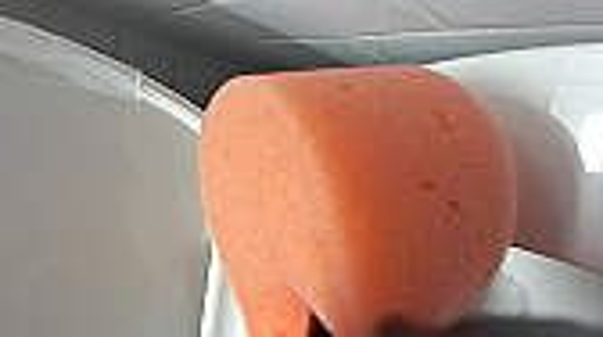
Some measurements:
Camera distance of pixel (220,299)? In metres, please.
~0.268 metres
